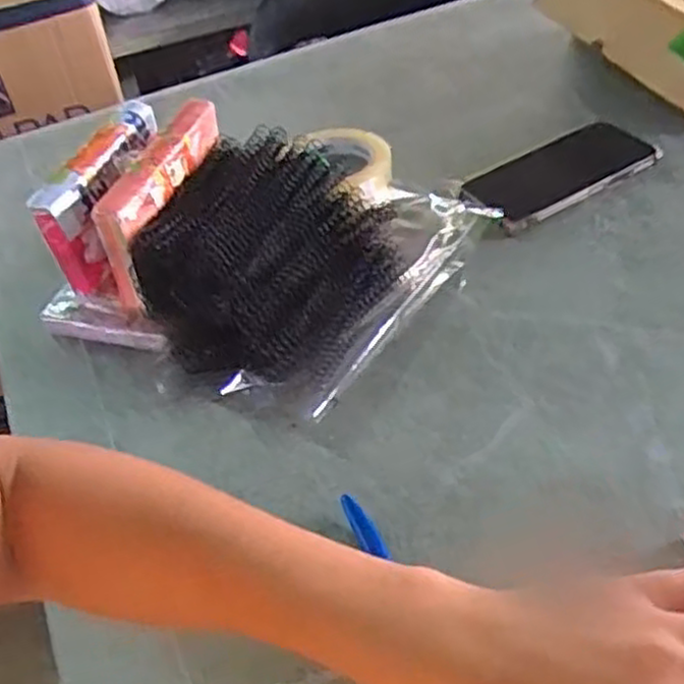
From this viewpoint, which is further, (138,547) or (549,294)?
(549,294)

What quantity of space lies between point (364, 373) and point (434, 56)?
20.77 inches

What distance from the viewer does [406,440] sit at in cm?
52.4

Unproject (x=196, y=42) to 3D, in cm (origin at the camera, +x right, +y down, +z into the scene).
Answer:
(-26.8, -54.8, 148.5)

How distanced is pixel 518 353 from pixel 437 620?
0.372m

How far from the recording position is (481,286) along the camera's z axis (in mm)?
630

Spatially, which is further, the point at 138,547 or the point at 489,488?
the point at 489,488

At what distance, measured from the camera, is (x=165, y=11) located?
1.469 metres

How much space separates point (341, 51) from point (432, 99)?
0.164 metres

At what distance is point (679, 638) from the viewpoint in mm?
224

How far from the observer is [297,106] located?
929 millimetres

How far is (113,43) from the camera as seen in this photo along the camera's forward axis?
1417 millimetres

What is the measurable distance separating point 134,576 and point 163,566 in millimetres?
13

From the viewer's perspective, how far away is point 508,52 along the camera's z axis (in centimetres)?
91.4

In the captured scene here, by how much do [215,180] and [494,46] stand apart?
46.0 centimetres

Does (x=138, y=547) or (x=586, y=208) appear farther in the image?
(x=586, y=208)

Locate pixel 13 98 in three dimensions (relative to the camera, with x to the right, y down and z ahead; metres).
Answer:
(-0.525, -0.385, 1.274)

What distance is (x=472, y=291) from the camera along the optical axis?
2.059ft

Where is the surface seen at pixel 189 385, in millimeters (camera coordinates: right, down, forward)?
(-113, 33, 576)

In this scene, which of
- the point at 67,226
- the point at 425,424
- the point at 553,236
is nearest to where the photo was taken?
the point at 425,424

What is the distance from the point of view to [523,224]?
2.197 ft

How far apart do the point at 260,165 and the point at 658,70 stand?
42.0 centimetres

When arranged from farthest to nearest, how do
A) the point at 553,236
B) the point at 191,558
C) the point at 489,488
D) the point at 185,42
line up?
the point at 185,42, the point at 553,236, the point at 489,488, the point at 191,558
